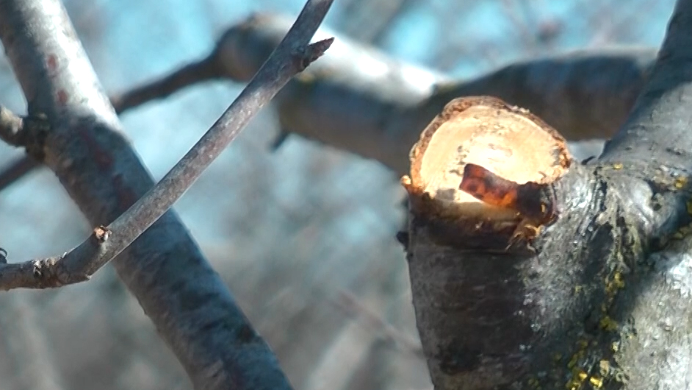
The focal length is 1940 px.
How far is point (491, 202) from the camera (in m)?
0.602
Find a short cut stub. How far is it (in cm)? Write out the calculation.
Location: (488, 168)
Edges: (410, 158), (559, 178)
Apparent size = sqrt((559 - 410)^2 + (178 - 158)^2) = 150 px
Real size: about 4.7 cm
Depth = focal length * real size / apparent size = 1940 * 4.7 / 150 = 60.8 cm
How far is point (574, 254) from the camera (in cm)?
62.8
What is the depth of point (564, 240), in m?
0.624
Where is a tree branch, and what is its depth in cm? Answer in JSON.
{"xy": [29, 164], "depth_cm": 84.9}
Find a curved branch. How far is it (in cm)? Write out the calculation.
Location: (418, 95)
Edges: (223, 69), (638, 95)
Apparent size = sqrt((638 - 223)^2 + (95 - 69)^2) = 416 px
Real size: about 21.5 cm
Depth = focal length * real size / apparent size = 1940 * 21.5 / 416 = 100.3 cm
